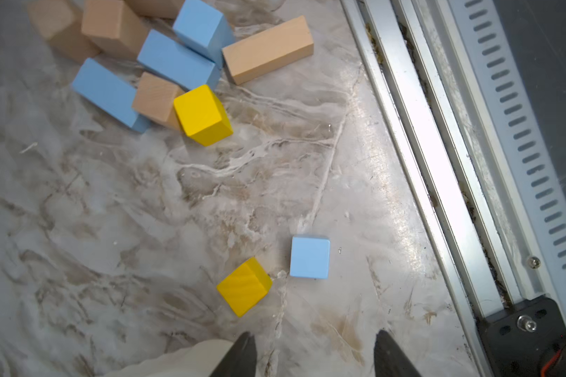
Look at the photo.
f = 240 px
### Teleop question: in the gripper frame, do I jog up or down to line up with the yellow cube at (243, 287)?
Down.

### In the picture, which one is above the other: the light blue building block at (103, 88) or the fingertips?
The light blue building block at (103, 88).

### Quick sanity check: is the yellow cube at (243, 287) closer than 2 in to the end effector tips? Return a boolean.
False

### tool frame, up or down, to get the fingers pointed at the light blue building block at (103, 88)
Up.

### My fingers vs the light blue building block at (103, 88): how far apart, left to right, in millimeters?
179 mm to the left.

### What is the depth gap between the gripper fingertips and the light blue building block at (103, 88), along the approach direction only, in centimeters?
~15.7 cm.

